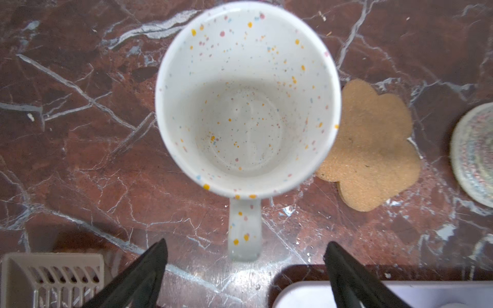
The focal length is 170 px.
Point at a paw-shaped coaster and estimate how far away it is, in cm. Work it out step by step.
Location: (372, 164)
Opposite edges: (356, 210), (392, 94)
Size in the image = sqrt((392 - 356)**2 + (210 - 94)**2) = 121 px
Real size ~ 12.1 cm
Distance from the camera = focal length * real size / size in the image = 170 * 12.1 / 121 = 17.0 cm
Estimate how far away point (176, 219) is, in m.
0.179
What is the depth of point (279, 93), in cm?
14.4
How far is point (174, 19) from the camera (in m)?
0.187
